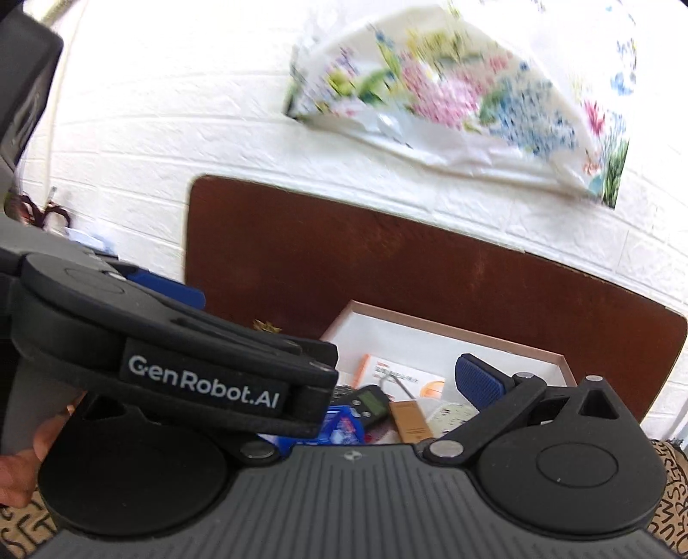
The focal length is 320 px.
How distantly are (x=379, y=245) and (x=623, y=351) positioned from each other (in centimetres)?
40.6

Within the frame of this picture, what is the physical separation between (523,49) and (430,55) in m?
0.108

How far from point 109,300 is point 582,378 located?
0.528 meters

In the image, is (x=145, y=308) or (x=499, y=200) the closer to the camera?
(x=145, y=308)

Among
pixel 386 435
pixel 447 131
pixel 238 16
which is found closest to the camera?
pixel 386 435

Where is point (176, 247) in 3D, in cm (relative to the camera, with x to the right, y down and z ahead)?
(-31.8, -5.6, 51.8)

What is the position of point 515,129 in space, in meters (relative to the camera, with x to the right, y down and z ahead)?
(0.194, -0.177, 0.317)

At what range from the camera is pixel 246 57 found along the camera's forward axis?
395 mm

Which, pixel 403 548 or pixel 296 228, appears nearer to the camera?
pixel 403 548

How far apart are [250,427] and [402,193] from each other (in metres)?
0.384

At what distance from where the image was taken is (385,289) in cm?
42.2

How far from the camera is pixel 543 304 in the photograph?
0.368 meters

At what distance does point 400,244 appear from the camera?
40.1 centimetres

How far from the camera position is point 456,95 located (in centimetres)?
31.4

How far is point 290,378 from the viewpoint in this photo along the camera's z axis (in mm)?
71

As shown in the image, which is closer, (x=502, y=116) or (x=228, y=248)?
(x=502, y=116)

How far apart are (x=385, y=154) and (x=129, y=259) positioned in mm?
550

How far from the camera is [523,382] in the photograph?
0.279ft

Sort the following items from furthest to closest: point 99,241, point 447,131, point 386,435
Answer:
point 99,241
point 447,131
point 386,435

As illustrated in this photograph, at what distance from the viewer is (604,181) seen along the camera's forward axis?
284mm

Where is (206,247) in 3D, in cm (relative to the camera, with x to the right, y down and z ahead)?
(-23.6, -5.0, 48.4)

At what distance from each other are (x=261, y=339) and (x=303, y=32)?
425 mm

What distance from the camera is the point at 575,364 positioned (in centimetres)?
37.1
